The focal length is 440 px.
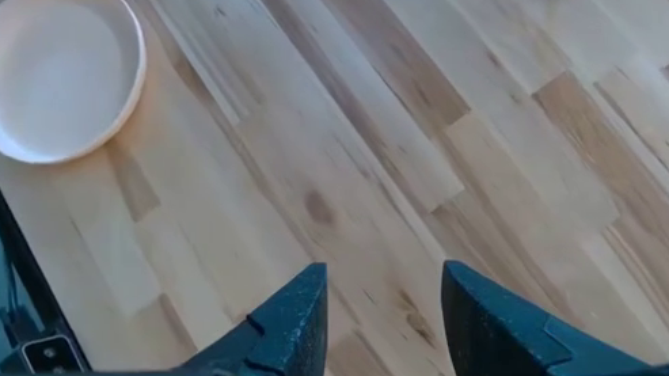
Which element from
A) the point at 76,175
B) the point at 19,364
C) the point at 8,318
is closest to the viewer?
the point at 19,364

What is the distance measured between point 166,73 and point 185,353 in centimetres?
25.8

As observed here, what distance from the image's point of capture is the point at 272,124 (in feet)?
1.309

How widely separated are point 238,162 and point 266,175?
3.0 centimetres

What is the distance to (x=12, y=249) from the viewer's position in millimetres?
424

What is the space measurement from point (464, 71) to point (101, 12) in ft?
1.185

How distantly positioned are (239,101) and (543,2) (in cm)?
27.7

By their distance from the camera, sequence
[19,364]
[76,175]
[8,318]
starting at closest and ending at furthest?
[19,364] < [8,318] < [76,175]

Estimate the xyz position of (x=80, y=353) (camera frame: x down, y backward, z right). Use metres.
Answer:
(0.147, -0.390, -0.226)

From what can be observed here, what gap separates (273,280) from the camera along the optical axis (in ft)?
1.229

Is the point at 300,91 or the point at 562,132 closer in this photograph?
the point at 562,132

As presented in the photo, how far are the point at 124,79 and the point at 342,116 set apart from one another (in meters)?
0.219

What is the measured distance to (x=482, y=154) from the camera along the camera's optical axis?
0.361m

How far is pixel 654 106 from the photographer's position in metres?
0.343

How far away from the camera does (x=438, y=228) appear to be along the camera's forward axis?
35.7 centimetres

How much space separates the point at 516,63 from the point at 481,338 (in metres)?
0.341

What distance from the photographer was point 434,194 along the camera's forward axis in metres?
0.363

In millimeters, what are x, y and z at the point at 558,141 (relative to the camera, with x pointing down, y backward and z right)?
(-37, -352, 180)

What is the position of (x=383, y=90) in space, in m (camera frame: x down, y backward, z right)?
(-0.084, -0.386, 0.043)

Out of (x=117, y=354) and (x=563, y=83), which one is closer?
(x=563, y=83)

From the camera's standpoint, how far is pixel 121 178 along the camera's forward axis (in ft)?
1.368

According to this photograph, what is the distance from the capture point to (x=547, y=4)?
1.221 feet

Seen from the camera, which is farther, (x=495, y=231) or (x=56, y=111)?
(x=56, y=111)
